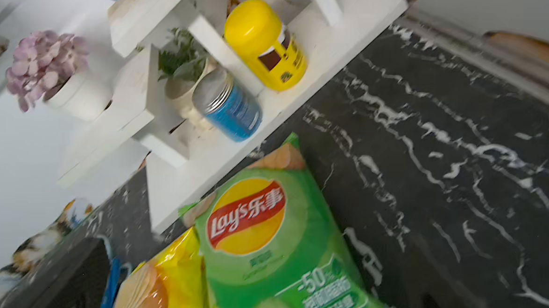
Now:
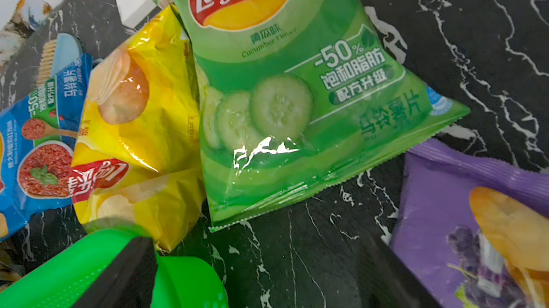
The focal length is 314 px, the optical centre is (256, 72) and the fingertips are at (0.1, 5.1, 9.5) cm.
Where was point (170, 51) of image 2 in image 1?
[189, 267]
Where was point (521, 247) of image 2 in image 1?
out of view
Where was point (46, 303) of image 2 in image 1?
out of view
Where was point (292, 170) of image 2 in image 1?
out of view
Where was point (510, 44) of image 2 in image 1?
[458, 271]
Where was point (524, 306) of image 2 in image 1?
out of view
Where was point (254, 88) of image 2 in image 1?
out of view
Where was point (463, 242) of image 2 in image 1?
out of view
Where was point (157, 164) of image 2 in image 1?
out of view
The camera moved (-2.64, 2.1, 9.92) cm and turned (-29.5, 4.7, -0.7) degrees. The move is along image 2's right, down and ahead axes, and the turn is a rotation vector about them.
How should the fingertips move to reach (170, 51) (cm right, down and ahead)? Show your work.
Same point in image 1: (189, 267)
Lens distortion: small, but non-square pixels can throw off triangulation
Estimated depth ~ 26.1 cm
Right of the camera ~ -7.1 cm
Down from the camera ~ -1.6 cm
From the fingertips = (right, down, depth) - fingertips = (-7.1, -1.6, 26.1) - (0.1, 5.1, 9.5) = (-7.2, -6.7, 16.6) cm
Between the fingers? no
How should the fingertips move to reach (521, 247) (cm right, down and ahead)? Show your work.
Same point in image 1: out of view, so can't triangulate
Estimated depth ~ 15.8 cm
Right of the camera ~ 13.4 cm
Down from the camera ~ 8.2 cm
From the fingertips = (right, down, depth) - fingertips = (13.4, 8.2, 15.8) - (0.1, 5.1, 9.5) = (13.3, 3.1, 6.3) cm
Between the fingers? no
